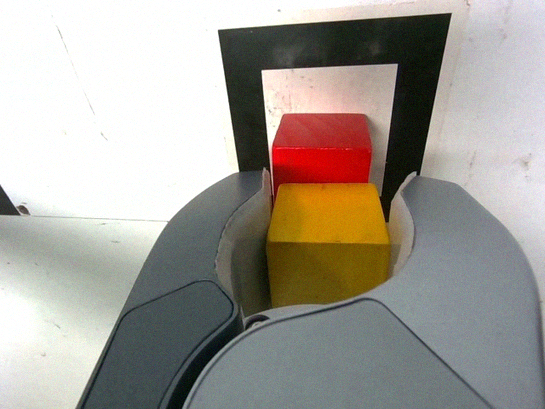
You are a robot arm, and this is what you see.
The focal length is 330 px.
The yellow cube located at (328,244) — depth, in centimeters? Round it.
From the viewpoint of this photo, the yellow cube located at (328,244) is 11 cm away.
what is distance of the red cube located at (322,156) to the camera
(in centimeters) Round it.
The estimated depth of the red cube located at (322,156) from the camera is 13 cm.
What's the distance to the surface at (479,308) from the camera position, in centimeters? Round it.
The depth at the surface at (479,308) is 6 cm.
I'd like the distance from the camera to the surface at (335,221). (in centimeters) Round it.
Judging by eye, the surface at (335,221) is 12 cm from the camera.
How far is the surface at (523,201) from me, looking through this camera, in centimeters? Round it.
From the lens, the surface at (523,201) is about 17 cm away.
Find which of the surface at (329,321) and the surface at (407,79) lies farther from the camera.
Measured from the camera, the farther of the surface at (329,321) and the surface at (407,79) is the surface at (407,79).
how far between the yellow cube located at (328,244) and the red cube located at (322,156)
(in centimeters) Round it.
The vector from the yellow cube located at (328,244) to the red cube located at (322,156) has a length of 4 cm.
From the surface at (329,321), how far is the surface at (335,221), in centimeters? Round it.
Straight-line distance, the surface at (329,321) to the surface at (335,221): 6 cm.
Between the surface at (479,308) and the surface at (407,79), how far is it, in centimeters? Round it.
Measured point to point, the surface at (407,79) and the surface at (479,308) are 12 cm apart.
